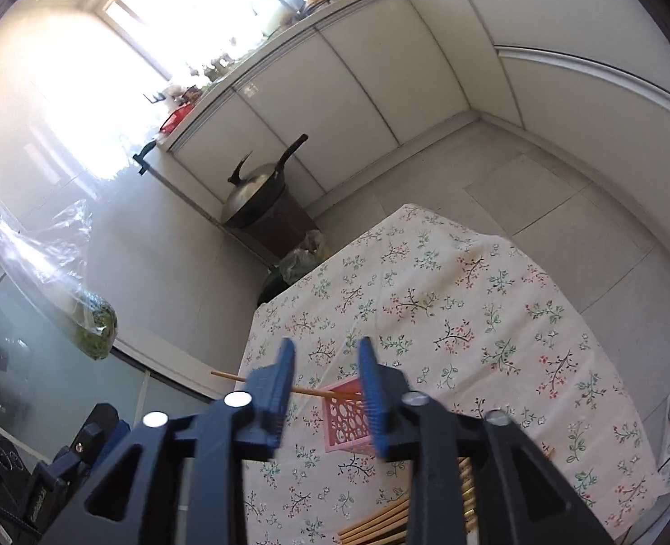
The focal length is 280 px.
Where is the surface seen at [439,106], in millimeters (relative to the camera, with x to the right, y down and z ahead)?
(462, -727, 1001)

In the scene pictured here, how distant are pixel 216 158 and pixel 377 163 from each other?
0.707 meters

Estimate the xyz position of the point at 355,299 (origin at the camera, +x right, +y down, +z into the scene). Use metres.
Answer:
(0.035, 0.047, 0.481)

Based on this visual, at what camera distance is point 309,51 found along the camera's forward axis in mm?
807

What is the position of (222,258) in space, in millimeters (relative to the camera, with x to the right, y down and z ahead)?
(-429, -56, 1007)

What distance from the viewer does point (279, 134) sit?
1.025 meters

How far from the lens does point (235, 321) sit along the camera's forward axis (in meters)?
0.896

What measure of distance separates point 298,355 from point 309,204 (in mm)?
919

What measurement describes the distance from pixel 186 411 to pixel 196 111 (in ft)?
3.497

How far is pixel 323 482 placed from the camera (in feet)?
0.993

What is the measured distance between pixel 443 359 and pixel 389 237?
0.264 m

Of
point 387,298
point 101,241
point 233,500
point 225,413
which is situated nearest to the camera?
point 233,500

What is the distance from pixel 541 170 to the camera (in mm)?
686

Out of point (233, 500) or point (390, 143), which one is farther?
point (390, 143)

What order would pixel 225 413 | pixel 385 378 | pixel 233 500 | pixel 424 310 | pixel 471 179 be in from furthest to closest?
pixel 471 179 > pixel 424 310 > pixel 385 378 > pixel 225 413 > pixel 233 500

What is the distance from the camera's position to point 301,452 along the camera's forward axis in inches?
13.95

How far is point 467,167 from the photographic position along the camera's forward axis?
920 mm

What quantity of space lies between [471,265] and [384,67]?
0.939m

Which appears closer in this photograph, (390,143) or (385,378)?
(385,378)

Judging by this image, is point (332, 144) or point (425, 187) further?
point (332, 144)

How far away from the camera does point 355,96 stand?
3.126ft

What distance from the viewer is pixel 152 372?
436 mm

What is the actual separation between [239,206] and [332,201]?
0.510 metres
